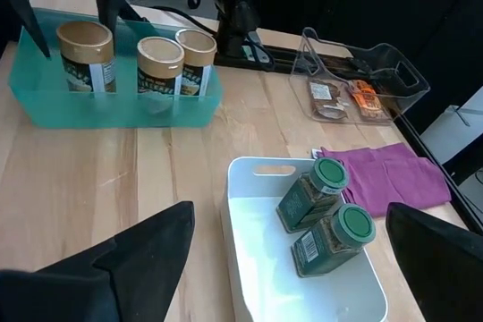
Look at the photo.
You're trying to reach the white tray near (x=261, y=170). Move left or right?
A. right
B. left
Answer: B
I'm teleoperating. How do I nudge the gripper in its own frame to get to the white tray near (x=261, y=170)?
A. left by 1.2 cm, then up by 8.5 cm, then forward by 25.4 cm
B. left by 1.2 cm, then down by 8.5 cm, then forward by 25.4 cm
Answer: B
